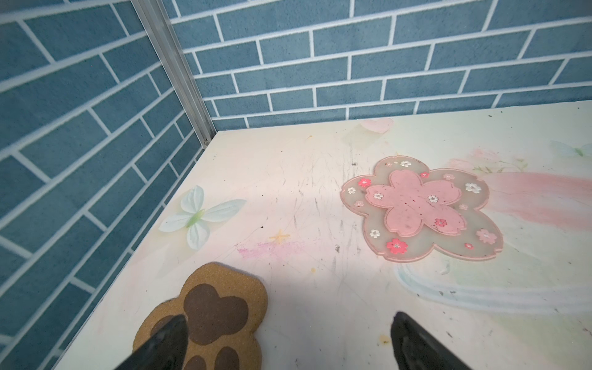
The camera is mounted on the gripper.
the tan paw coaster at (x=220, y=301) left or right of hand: left
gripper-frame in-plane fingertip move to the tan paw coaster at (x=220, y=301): left 6.5 cm / down 8.3 cm
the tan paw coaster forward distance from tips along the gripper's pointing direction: 7.0 cm
